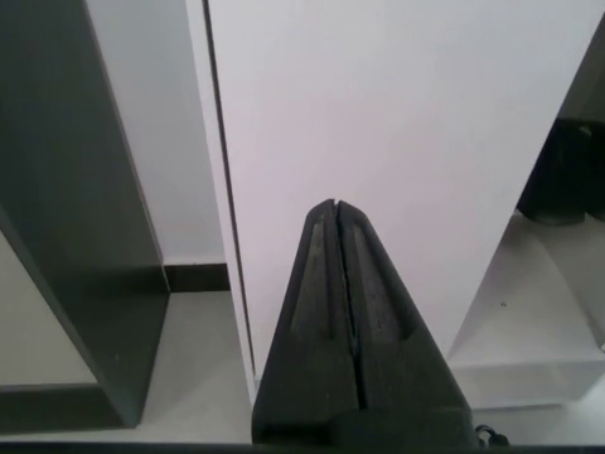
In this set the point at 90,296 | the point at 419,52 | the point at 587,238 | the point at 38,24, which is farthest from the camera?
the point at 587,238

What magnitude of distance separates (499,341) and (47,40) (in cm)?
72.3

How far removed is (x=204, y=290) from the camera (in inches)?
35.22

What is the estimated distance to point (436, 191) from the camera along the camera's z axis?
375mm

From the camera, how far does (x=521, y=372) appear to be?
2.161 feet

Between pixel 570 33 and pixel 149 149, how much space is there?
592 millimetres

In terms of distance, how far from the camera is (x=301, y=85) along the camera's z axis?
29.7cm

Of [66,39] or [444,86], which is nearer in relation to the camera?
[444,86]

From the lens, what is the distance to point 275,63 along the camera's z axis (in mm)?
285

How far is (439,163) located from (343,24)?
14.4 cm

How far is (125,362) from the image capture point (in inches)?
24.98

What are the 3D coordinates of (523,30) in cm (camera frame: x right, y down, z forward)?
(15.2, -13.5, 28.6)

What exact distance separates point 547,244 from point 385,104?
2.057 feet

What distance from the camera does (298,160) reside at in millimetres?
339

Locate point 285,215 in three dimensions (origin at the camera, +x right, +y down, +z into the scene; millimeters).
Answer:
(-16, -11, 377)

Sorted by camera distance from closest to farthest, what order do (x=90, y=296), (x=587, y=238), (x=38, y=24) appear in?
(x=38, y=24)
(x=90, y=296)
(x=587, y=238)

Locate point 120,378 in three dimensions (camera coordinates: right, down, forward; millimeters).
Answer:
(-273, 227, 611)

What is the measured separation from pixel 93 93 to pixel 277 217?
357mm

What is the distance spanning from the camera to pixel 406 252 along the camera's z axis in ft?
1.40

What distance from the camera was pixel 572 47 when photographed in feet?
0.97

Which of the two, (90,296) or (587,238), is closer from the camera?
(90,296)

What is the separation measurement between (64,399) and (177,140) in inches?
16.77

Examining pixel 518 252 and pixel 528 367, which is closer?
pixel 528 367
